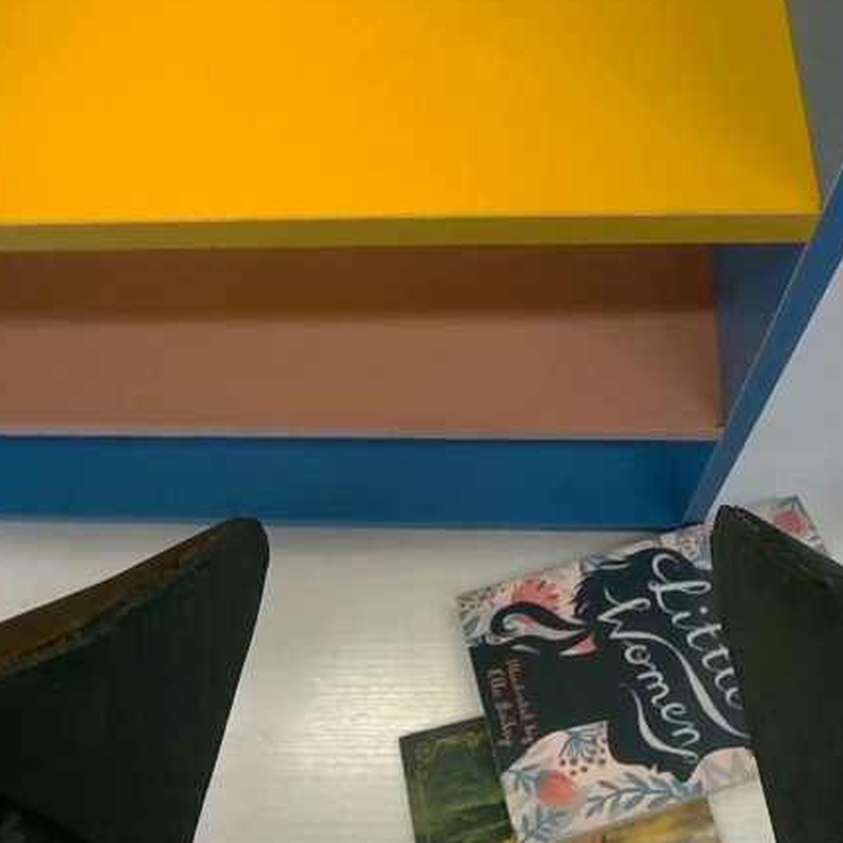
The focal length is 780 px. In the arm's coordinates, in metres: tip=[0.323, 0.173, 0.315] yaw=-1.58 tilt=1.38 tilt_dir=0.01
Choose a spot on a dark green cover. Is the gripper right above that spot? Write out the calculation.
Dark green cover: at (460, 802)
Going straight down, the gripper lands at: (545, 728)
Error right in the image ≈ -0.045 m
Error up in the image ≈ -0.030 m
Image right, in the arm's axes = (cos(yaw), sin(yaw)) = (cos(-1.58), sin(-1.58)) = (-0.009, -1.000)
Image up, in the arm's axes = (-sin(yaw), cos(yaw)) = (1.000, -0.009)
Move = error right × image right + error up × image up = -0.045 × (-0.009, -1.000) + (-0.030) × (1.000, -0.009) = (-0.030, 0.045) m
Target = tip + move = (0.323, 0.173) + (-0.030, 0.045) = (0.293, 0.218) m
Distance to move = √((-0.030)² + 0.045²) = 0.054 m
Lined up (within 0.02 m)? 0.054 ≥ 0.02, so no
